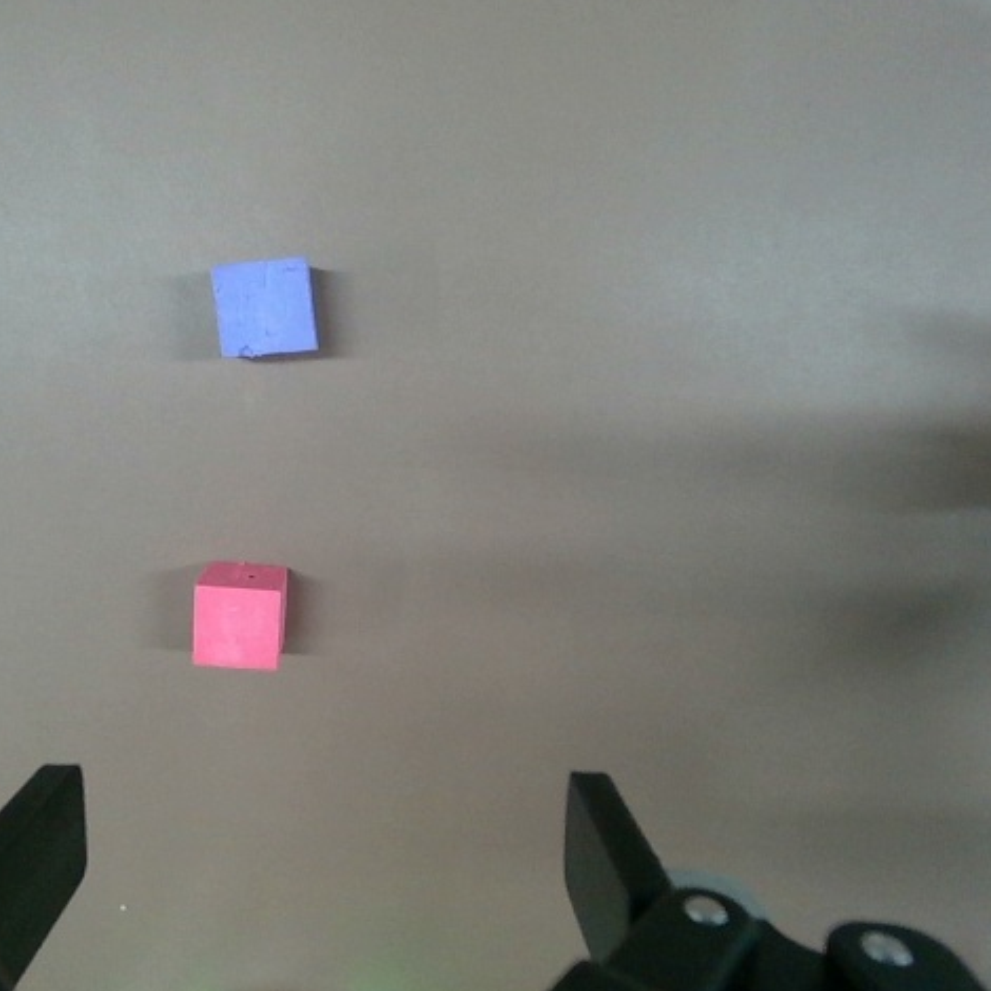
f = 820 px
**If only the right half of the picture were blacked out, would the pinkish-red cube at pixel (x=241, y=618) be mostly blacked out too?**
no

**Suppose the image is cut down the middle and the two halves trade places. Would the purple-blue cube at pixel (x=268, y=308) then sit in the right-hand half?**
yes

